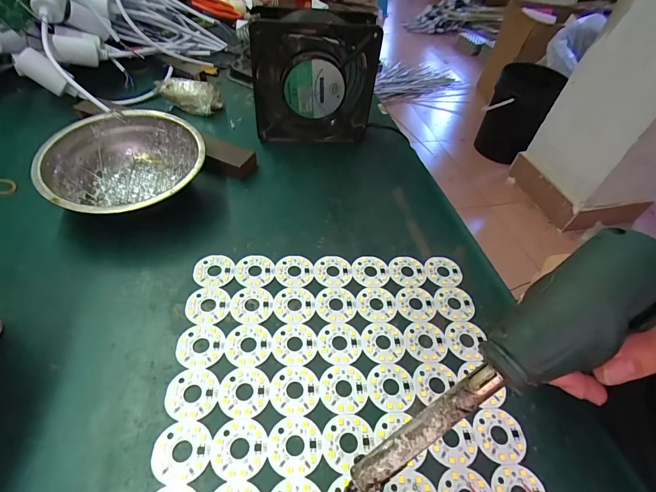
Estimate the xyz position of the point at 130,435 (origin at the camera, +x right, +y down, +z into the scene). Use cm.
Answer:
(-11.1, 10.6, 19.9)

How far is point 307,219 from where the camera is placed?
0.32m

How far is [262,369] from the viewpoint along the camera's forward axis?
0.753 feet

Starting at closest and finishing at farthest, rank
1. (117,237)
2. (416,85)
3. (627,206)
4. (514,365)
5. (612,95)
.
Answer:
1. (514,365)
2. (117,237)
3. (612,95)
4. (627,206)
5. (416,85)

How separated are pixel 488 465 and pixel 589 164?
163.4cm

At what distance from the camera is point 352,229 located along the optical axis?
0.32 metres

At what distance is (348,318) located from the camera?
0.26 meters

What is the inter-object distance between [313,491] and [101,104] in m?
0.38

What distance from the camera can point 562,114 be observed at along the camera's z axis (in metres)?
1.46

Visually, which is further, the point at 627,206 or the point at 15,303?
the point at 627,206

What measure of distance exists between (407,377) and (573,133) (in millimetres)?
1644

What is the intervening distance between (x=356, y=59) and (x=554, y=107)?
59.64 inches

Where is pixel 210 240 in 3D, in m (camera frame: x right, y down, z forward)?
(-0.099, -0.005, 0.301)

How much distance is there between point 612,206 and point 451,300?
1.60 metres

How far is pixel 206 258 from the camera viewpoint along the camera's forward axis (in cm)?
28.1

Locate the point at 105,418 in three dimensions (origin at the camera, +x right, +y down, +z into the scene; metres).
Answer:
(-0.128, 0.099, 0.204)

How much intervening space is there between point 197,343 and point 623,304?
23.2cm

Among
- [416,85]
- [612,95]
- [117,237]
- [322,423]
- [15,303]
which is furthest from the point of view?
[416,85]

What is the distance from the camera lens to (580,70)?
4.404ft

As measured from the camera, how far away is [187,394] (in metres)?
0.21

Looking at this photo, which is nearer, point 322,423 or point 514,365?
point 514,365

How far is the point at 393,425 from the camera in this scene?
21.4cm
